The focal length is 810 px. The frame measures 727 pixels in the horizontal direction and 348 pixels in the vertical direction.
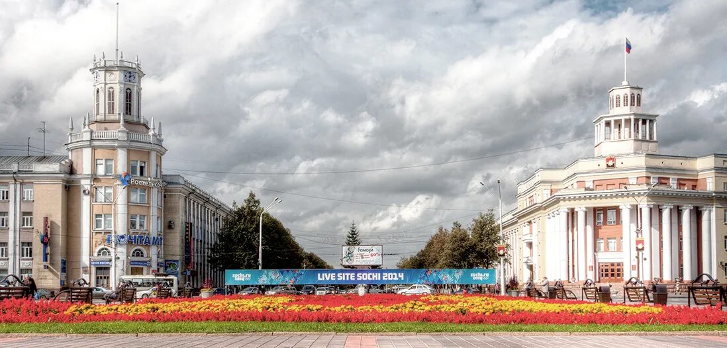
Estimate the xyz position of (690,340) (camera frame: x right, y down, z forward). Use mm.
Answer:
(7464, 3804, 18578)

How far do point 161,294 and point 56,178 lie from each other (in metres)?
42.5

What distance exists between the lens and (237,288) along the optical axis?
76.7 meters

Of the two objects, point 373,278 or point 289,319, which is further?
point 373,278

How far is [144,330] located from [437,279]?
42.1 metres

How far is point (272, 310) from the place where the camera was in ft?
82.9

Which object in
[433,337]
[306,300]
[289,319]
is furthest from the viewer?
[306,300]

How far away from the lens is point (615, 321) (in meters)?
21.9

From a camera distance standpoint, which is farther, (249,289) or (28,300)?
(249,289)

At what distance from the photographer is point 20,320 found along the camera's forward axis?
73.7 feet

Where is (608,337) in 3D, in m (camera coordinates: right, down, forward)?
(5.83, 3.88, 19.31)

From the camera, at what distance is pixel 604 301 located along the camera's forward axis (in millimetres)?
33188

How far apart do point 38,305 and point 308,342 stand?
11.5 m

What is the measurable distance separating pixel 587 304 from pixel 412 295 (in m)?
16.4

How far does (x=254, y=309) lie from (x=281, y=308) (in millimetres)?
1069

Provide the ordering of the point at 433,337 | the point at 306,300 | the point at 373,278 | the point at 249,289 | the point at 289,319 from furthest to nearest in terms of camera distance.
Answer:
the point at 249,289
the point at 373,278
the point at 306,300
the point at 289,319
the point at 433,337

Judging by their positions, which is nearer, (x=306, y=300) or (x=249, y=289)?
(x=306, y=300)

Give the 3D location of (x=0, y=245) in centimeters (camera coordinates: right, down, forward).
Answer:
(-3552, 704, 7969)

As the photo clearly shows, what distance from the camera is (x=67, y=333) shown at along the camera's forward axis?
19.7m

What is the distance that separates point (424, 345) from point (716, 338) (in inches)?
289

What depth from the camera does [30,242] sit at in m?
79.6

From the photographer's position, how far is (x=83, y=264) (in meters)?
79.9

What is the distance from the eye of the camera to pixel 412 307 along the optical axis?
2677 centimetres
